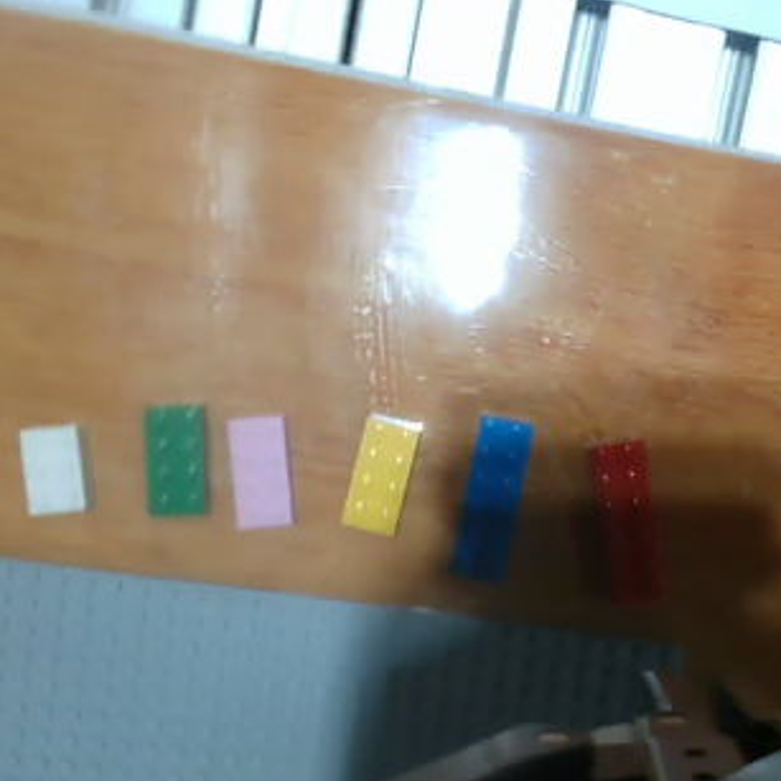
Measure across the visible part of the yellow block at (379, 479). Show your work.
Physical size ≈ 2.8 cm
Edges: (367, 530), (394, 421)
Size in pixels = √((394 − 367)² + (530 − 421)²) = 112 px
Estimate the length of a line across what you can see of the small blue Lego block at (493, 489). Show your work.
Physical size ≈ 4.0 cm
Edges: (476, 579), (507, 419)
Size in pixels = √((507 − 476)² + (579 − 419)²) = 163 px
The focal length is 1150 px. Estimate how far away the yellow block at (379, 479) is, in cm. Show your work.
Distance from the camera = focal length × physical size ÷ size in pixels = 1150 × 2.8 ÷ 112 = 28.8 cm
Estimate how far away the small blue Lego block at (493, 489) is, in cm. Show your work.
Distance from the camera = focal length × physical size ÷ size in pixels = 1150 × 4.0 ÷ 163 = 28.2 cm
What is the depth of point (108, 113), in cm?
28.1
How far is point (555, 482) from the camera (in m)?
0.286
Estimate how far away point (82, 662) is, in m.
0.275
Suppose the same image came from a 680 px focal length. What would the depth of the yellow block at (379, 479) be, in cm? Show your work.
Distance from the camera = focal length × physical size ÷ size in pixels = 680 × 2.8 ÷ 112 = 17.0 cm
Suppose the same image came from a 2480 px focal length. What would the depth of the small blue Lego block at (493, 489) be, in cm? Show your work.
Distance from the camera = focal length × physical size ÷ size in pixels = 2480 × 4.0 ÷ 163 = 60.9 cm
